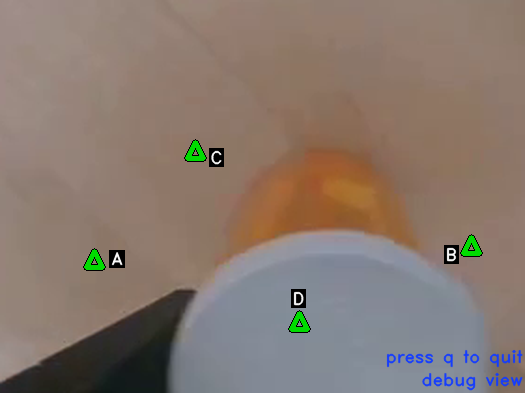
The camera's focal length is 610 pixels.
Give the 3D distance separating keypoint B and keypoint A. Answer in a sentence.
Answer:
The distance from keypoint B to keypoint A is 3.6 inches.
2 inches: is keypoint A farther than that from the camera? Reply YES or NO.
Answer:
YES
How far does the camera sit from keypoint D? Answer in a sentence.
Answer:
The estimated depth of keypoint D from the camera is 3.1 inches.
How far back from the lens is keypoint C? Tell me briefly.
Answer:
Measured from the camera, keypoint C is 5.5 inches away.
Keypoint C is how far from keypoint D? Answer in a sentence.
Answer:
A straight line from keypoint D to keypoint C would be 2.8 inches long.
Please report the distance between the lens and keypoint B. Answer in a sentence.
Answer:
The distance from the camera to keypoint B comes out to 5.6 inches.
